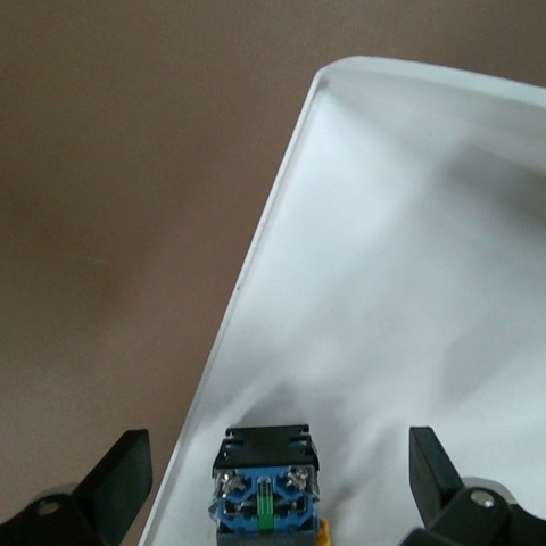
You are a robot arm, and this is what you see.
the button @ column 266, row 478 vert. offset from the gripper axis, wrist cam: down 0.010 m
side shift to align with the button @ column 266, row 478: left 0.004 m
